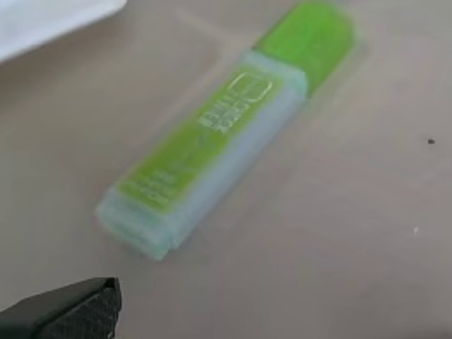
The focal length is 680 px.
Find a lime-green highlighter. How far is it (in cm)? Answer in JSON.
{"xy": [158, 202], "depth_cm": 18.5}
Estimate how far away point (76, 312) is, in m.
0.084
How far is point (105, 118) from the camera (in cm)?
22.5
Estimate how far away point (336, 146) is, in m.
0.222
